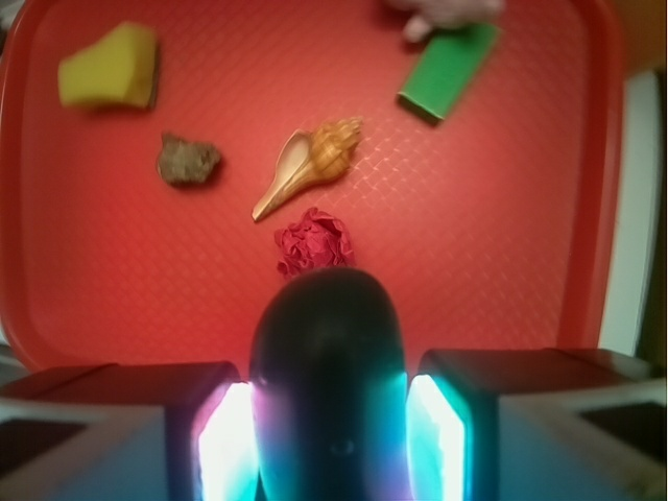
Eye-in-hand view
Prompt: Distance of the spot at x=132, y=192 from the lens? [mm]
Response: 225 mm.

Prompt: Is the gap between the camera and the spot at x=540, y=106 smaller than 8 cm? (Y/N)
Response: N.

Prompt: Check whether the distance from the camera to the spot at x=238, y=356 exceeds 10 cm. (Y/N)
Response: Y.

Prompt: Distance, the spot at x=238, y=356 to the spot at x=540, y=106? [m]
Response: 0.247 m.

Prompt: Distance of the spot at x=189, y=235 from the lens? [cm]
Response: 22.5 cm.

